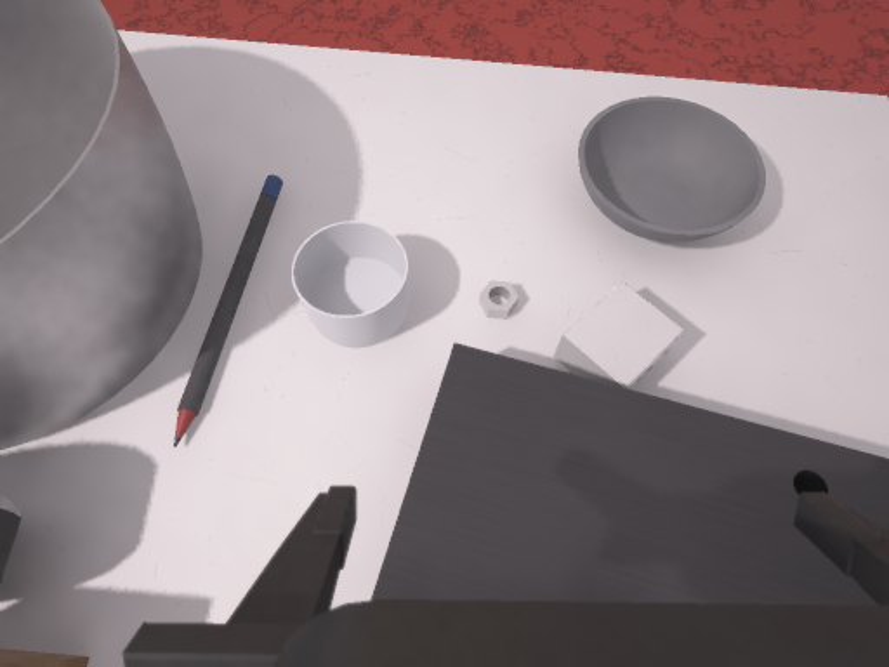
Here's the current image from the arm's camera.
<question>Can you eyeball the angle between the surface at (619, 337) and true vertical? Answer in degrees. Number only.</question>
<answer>90</answer>
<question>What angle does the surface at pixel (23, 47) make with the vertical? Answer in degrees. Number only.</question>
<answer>4</answer>
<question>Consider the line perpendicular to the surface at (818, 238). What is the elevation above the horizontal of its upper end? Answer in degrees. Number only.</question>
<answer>90</answer>
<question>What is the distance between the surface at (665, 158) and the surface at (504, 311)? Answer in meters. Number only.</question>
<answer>0.14</answer>
